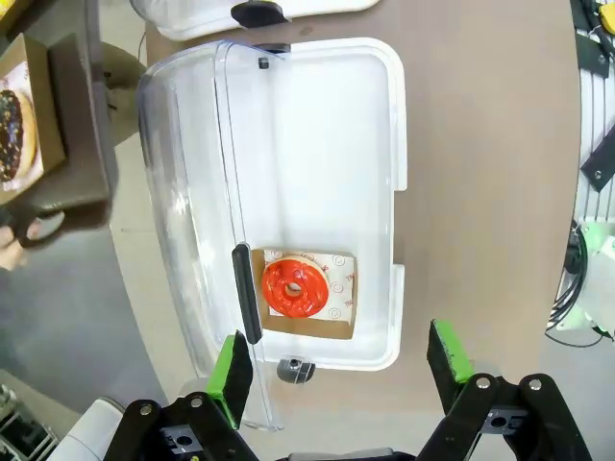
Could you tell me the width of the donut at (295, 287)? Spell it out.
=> Nine centimetres
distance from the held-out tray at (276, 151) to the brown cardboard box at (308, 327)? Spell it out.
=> Twenty-five centimetres
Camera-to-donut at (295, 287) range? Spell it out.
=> Forty-seven centimetres
